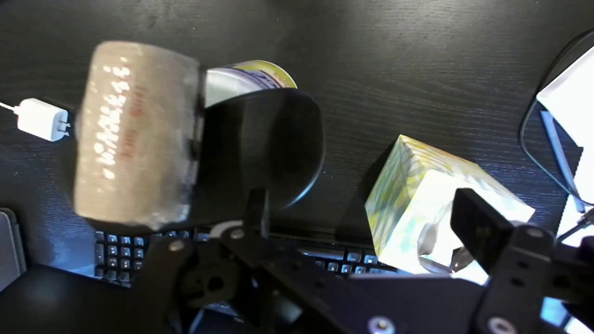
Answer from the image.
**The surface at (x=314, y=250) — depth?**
Roughly 46.6 cm.

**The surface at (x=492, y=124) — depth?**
Roughly 42.8 cm.

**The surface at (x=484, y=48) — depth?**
Roughly 40.0 cm.

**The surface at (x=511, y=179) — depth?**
Roughly 45.0 cm.

